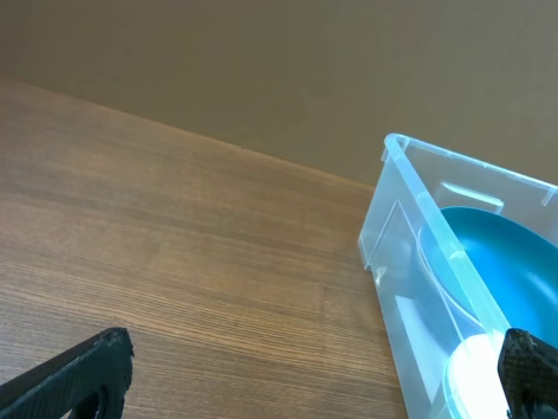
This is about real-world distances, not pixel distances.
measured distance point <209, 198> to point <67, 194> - 6 in
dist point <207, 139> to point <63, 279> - 13 in
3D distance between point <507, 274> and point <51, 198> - 19 in
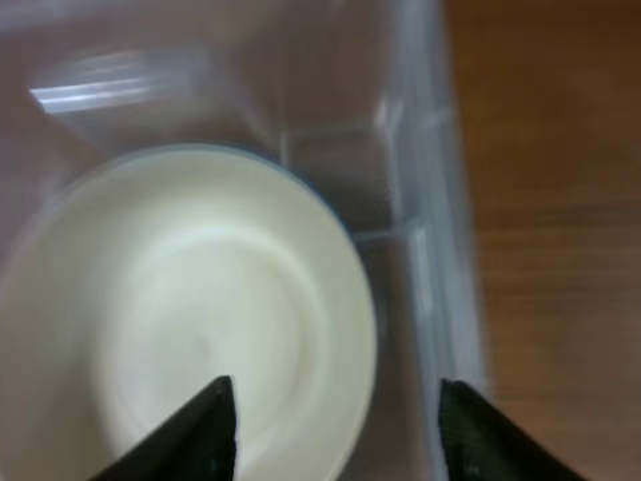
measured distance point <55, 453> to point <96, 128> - 8 in
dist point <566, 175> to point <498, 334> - 4 in
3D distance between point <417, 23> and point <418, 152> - 3 in
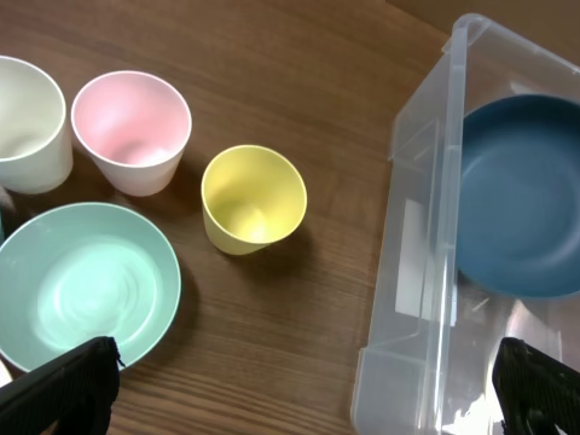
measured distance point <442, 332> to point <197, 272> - 8 in
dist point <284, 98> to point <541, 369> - 15 in
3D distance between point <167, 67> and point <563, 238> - 17 in
